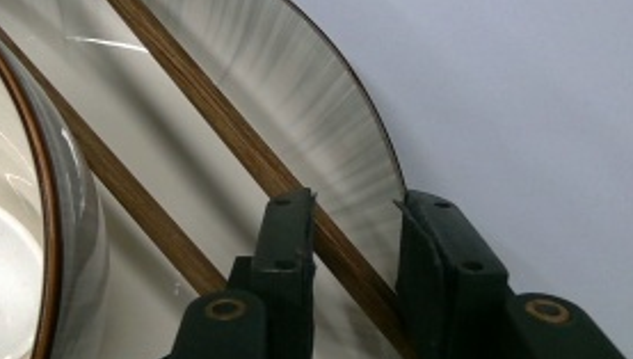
Prompt: Which of the two, the point at 583,145 or the point at 615,357, is further from the camera?
Response: point at 583,145

Prompt: Tell me the distance between the camera and the plate at 289,67. Measure in cm. Leave out the unit.
Response: 13.4

Prompt: If I'm looking through this camera, how far away is the point at 348,106, in cm? Leave out the unit.
Response: 12.8

Prompt: Where along the depth axis is the point at 163,314, counting from the camera, in cm? Leave out the unit.
Response: 12.3

